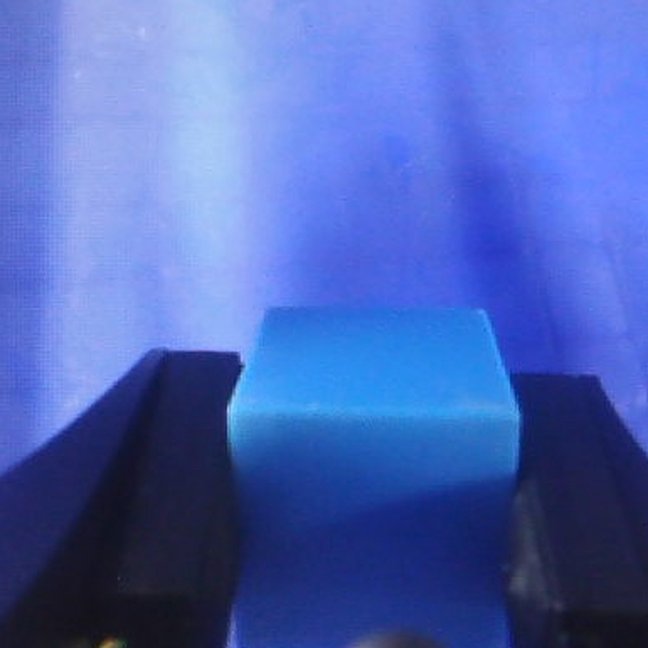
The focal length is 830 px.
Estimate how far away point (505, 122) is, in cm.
31.3
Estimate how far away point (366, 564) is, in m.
0.10
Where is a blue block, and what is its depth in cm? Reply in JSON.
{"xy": [376, 416], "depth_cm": 9.2}
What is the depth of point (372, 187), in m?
0.30
